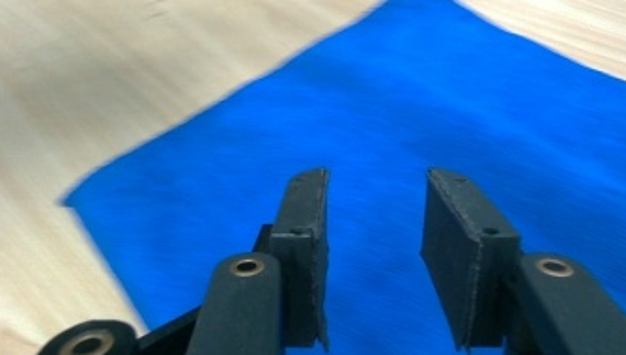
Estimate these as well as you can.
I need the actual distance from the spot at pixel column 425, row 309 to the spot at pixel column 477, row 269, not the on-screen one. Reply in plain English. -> A straight line from the spot at pixel column 425, row 309 to the spot at pixel column 477, row 269 would be 10.1 centimetres long.
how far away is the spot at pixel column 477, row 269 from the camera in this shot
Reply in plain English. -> The spot at pixel column 477, row 269 appears at a camera distance of 7.2 centimetres.
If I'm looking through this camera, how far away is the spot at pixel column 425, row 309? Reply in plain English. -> The camera's distance to the spot at pixel column 425, row 309 comes out to 16.4 centimetres.
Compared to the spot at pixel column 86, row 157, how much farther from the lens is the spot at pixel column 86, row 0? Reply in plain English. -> The camera's distance to the spot at pixel column 86, row 0 is greater than its distance to the spot at pixel column 86, row 157 by 12.1 centimetres.
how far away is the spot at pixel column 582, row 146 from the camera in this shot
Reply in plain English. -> Looking through the camera, the spot at pixel column 582, row 146 is about 21.1 centimetres away.
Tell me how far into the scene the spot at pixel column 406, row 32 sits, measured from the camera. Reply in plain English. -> From where the picture was taken, the spot at pixel column 406, row 32 is about 29.1 centimetres away.
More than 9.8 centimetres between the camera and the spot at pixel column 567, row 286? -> no
